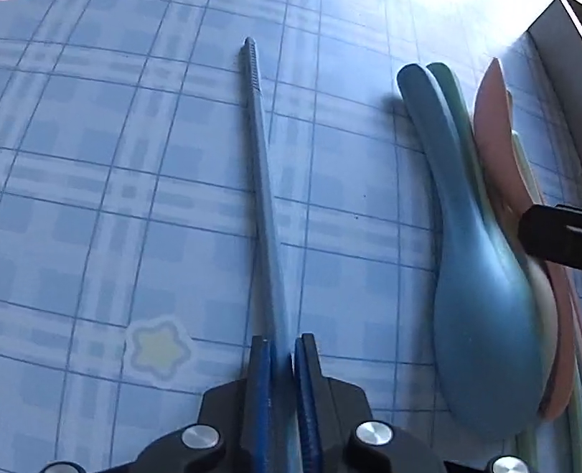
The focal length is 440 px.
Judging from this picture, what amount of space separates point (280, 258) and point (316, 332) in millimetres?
26

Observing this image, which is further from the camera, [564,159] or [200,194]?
[564,159]

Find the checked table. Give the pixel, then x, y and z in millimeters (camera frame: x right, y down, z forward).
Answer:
[24,156], at (-89, -27, 127)

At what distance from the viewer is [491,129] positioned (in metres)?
0.154

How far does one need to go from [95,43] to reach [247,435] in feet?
0.493

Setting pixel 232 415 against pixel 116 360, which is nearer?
pixel 232 415

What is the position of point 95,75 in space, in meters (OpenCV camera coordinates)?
(-0.072, -0.060, 0.145)

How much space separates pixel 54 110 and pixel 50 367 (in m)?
0.087

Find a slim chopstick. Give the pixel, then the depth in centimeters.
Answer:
(272, 242), 14.0 centimeters

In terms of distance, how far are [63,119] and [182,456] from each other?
0.392 feet

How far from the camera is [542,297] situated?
139 millimetres

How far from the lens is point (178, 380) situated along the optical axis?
0.120 meters

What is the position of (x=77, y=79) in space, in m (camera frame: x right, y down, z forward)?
(-0.078, -0.058, 0.142)

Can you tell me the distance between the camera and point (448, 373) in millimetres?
134

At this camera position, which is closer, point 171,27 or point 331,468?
point 331,468

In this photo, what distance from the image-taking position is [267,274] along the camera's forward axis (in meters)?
0.138

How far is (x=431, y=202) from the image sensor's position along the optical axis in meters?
0.168

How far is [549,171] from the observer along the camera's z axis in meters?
0.200

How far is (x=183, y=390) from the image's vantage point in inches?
4.69
